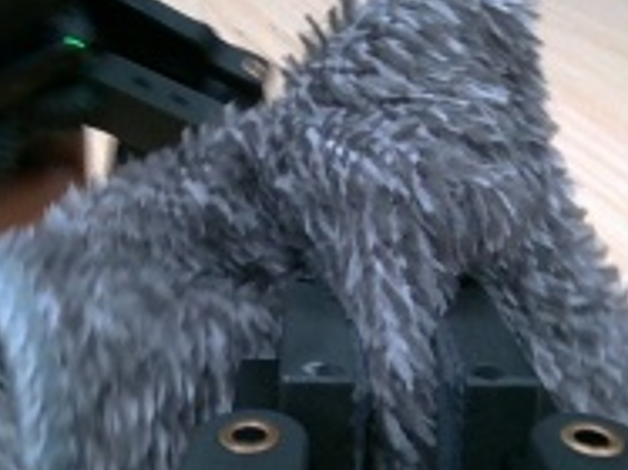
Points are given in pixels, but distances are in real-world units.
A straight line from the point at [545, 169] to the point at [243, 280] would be 4.4 centimetres long.
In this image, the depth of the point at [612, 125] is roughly 42.2 centimetres.
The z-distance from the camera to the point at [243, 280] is 10.0 centimetres.
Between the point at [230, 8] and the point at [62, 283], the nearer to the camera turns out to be the point at [62, 283].
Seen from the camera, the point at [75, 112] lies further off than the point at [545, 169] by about 7.8 centimetres.
